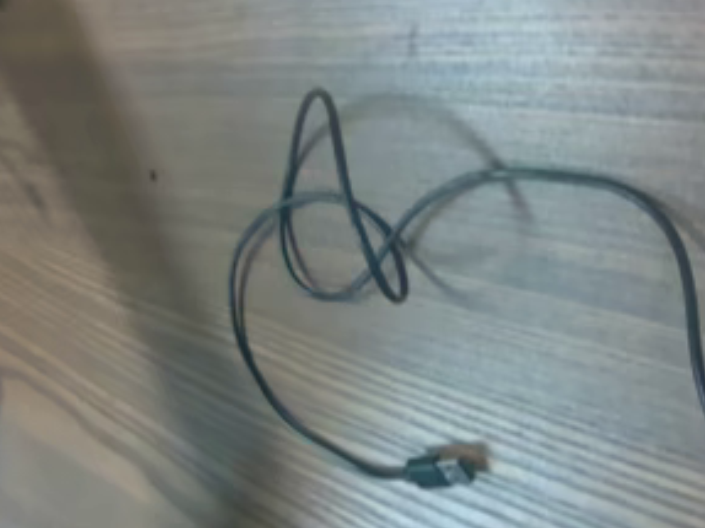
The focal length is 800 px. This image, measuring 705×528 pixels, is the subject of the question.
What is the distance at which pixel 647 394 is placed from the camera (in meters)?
0.261

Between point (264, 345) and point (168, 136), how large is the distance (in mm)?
121

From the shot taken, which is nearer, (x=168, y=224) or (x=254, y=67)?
(x=254, y=67)

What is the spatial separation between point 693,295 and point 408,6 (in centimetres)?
14.9

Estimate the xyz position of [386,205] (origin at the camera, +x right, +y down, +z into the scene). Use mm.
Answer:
(14, -24, 326)

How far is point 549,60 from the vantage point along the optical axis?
0.268 m

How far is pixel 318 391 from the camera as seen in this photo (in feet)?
1.220

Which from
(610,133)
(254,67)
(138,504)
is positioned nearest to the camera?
(610,133)

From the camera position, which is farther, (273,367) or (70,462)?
(70,462)

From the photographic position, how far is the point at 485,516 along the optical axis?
316mm

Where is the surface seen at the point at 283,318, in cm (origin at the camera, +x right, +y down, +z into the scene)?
(-3.2, 2.6, 38.0)

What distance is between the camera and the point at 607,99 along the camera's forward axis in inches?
10.07

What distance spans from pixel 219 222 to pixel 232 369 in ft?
0.251

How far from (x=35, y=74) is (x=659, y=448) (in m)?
0.423

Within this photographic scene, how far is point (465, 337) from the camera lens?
309 millimetres

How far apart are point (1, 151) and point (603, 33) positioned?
0.434 meters

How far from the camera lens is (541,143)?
275 mm

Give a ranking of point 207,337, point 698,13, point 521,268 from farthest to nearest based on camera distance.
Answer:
point 207,337 > point 521,268 > point 698,13

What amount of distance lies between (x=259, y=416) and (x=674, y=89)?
25.6 cm

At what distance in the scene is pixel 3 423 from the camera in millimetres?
626

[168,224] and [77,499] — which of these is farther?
[77,499]

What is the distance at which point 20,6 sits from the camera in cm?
50.0

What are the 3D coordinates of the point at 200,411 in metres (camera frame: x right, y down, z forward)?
(-0.083, 0.082, 0.439)
